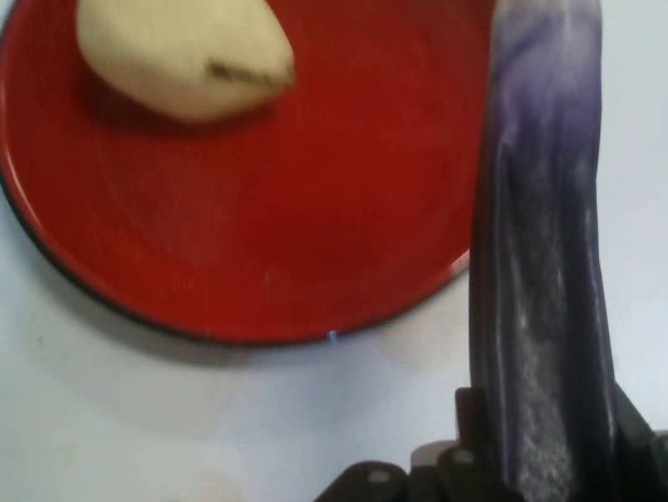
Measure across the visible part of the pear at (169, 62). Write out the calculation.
Actual size ≈ 8.8 cm
Edges: (85, 62), (293, 62)
Size in the image = 293 - 85 = 208 px
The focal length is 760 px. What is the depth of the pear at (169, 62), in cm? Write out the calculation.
Distance from the camera = focal length * actual size / size in the image = 760 * 8.8 / 208 = 32.2 cm
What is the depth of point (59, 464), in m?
0.329
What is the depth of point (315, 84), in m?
0.379
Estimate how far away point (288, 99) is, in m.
0.376
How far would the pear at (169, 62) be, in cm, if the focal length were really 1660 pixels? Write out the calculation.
Distance from the camera = focal length * actual size / size in the image = 1660 * 8.8 / 208 = 70.2 cm
